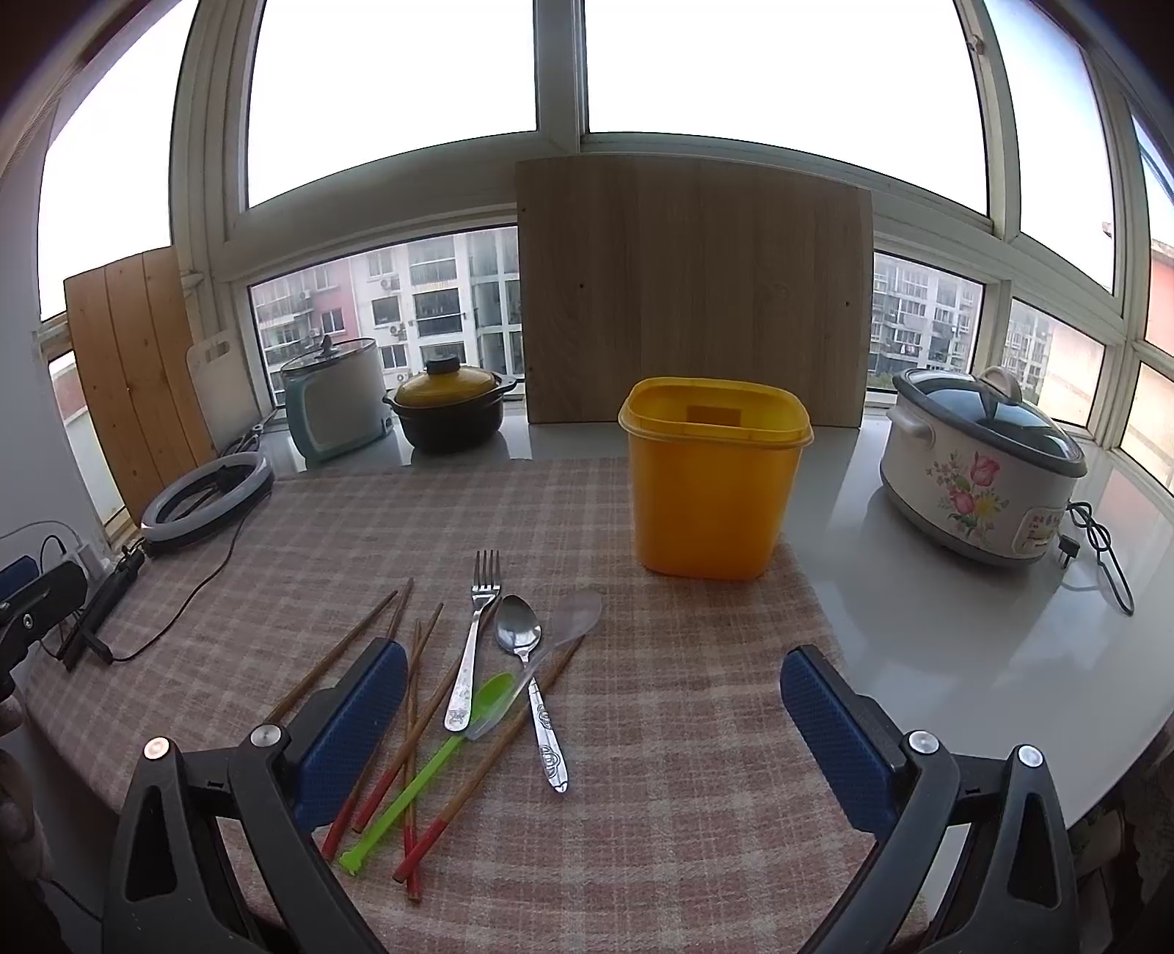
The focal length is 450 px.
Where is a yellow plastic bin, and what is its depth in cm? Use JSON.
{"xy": [715, 452], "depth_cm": 30.2}
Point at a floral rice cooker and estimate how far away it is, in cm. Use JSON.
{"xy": [976, 465], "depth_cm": 31.6}
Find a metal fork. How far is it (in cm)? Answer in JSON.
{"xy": [486, 564], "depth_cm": 40.7}
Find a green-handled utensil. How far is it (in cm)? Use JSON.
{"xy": [486, 697], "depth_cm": 28.1}
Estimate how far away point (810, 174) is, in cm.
48.8
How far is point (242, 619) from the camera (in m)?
0.334
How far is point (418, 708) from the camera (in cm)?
27.7
